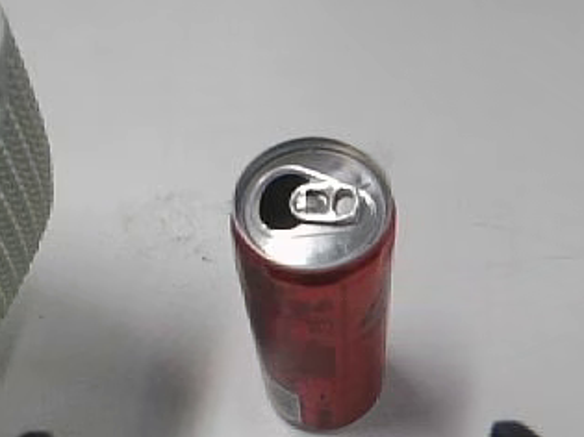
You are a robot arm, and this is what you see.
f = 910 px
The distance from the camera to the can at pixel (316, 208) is 29.3 centimeters.
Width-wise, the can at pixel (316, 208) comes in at 5.1 centimeters.
